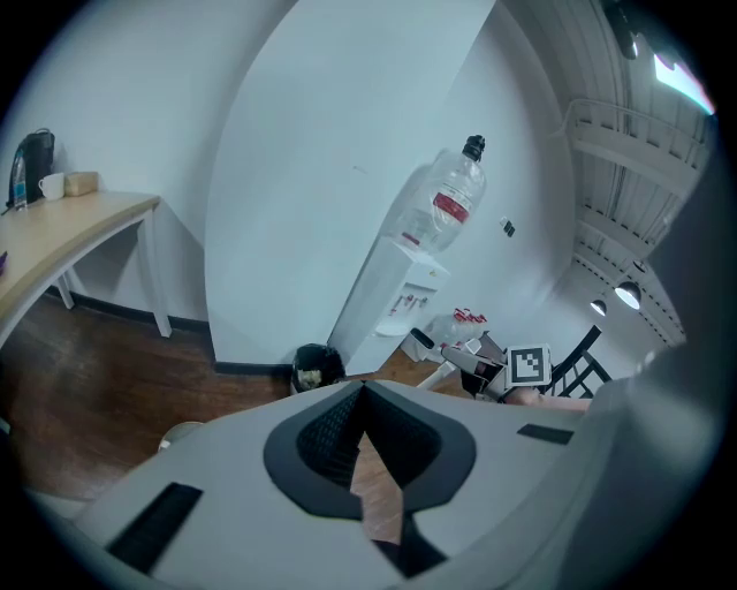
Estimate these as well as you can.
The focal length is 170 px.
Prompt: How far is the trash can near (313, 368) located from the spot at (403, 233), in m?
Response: Looks like 0.845 metres.

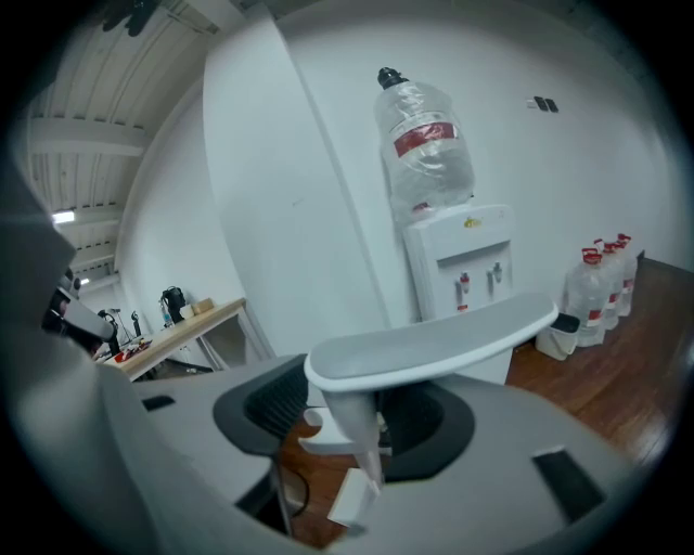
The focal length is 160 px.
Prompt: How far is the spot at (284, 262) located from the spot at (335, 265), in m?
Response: Looks like 0.190 metres.

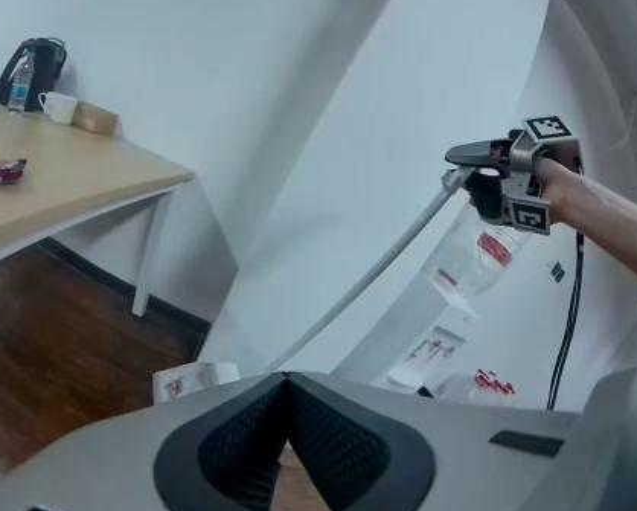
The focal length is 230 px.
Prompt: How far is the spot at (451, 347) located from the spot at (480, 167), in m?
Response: Looks like 0.876 metres.

